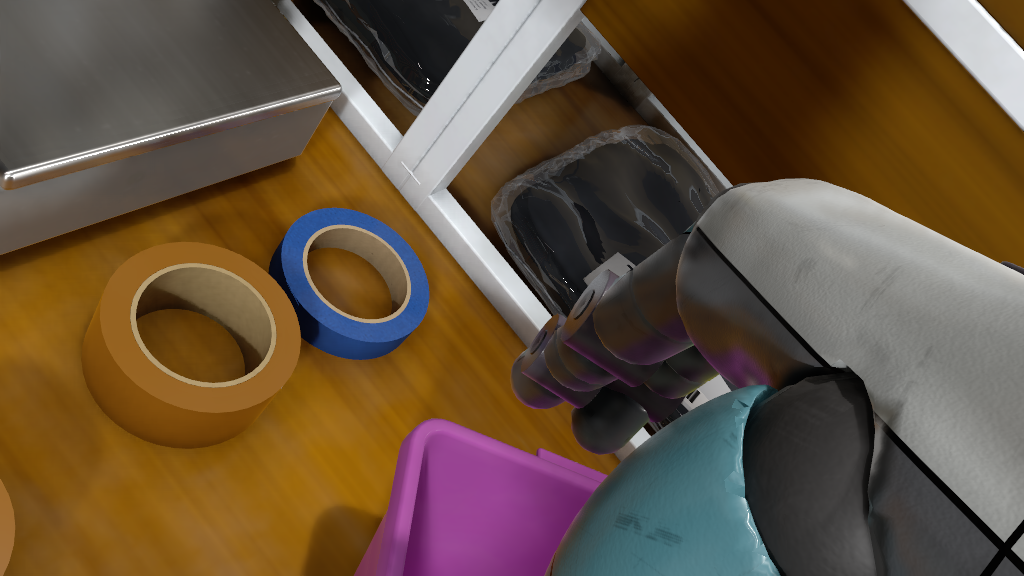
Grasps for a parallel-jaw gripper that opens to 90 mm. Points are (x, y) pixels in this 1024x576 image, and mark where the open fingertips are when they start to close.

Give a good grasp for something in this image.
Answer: [[63, 314], [155, 337]]

